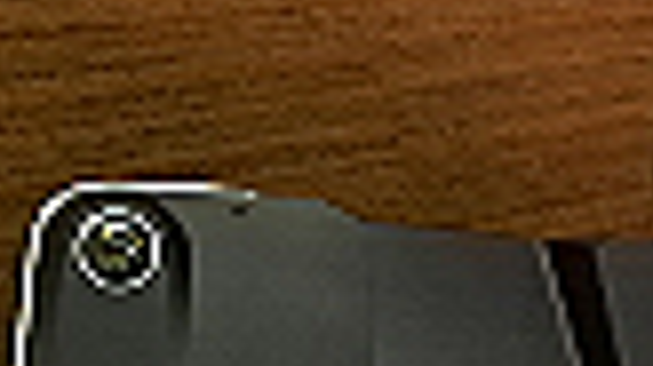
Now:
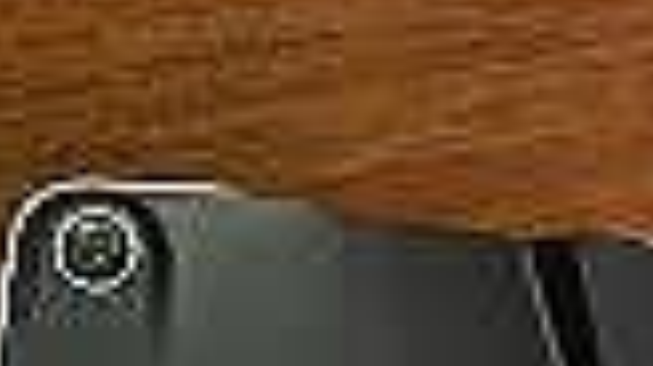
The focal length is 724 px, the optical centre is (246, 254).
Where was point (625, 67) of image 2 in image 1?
[649, 57]
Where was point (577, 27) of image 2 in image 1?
[600, 17]
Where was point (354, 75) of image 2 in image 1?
[375, 65]
